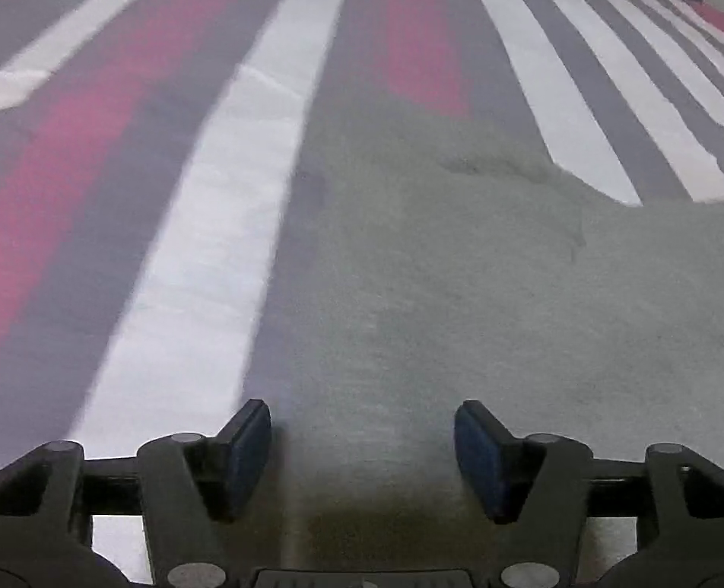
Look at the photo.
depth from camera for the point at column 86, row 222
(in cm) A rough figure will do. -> Somewhere near 25 cm.
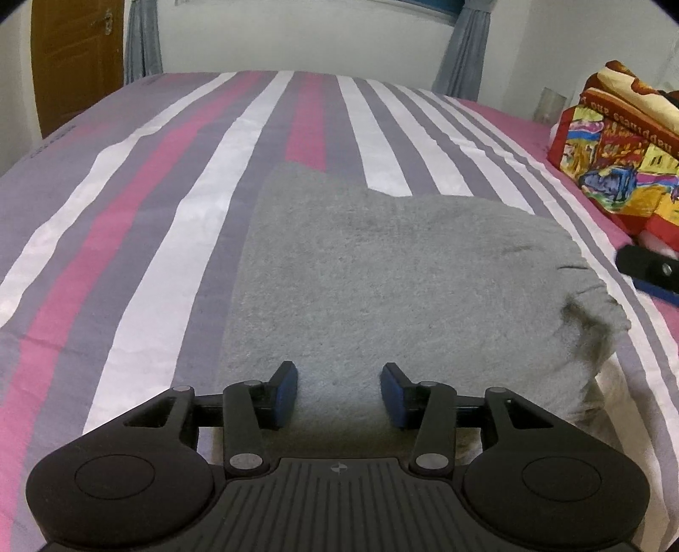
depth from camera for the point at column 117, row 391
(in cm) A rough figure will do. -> Somewhere near 15 cm.
